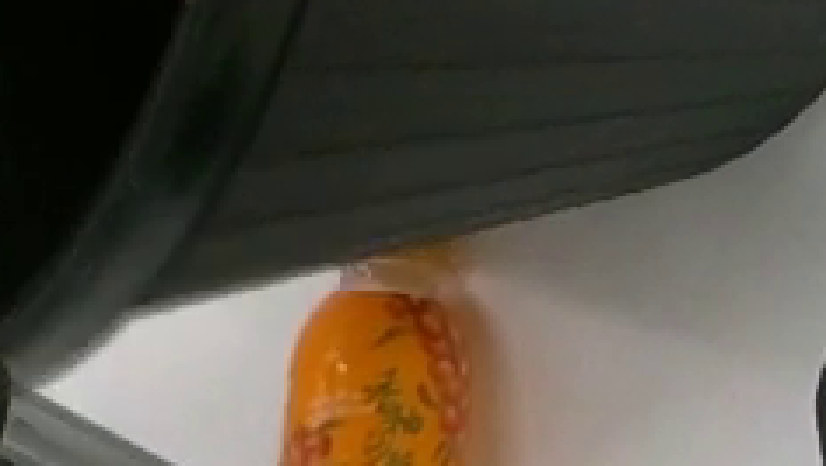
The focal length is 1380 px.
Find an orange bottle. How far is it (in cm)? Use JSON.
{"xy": [383, 373], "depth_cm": 44.5}
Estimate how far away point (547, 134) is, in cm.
28.6
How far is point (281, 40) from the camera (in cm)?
19.6
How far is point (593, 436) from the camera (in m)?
0.457
